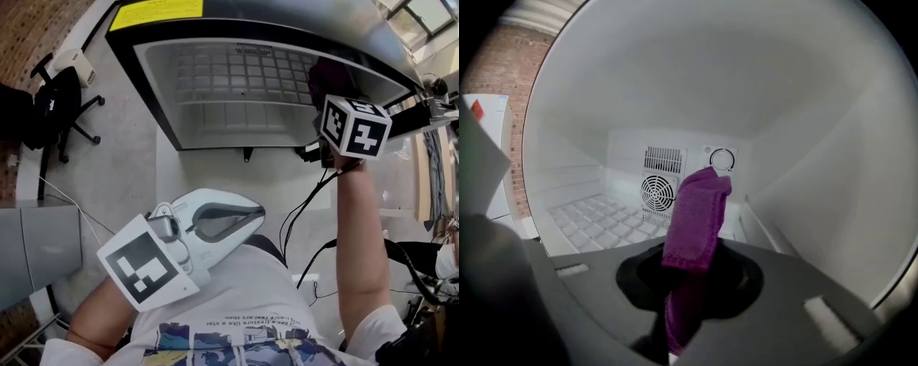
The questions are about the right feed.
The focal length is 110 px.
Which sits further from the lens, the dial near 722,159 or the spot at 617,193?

spot at 617,193

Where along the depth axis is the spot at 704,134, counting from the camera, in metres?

0.183

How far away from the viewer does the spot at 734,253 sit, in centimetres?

6.6

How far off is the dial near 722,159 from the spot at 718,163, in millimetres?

9

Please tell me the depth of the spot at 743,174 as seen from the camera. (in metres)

0.177

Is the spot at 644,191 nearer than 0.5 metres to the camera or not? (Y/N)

Y

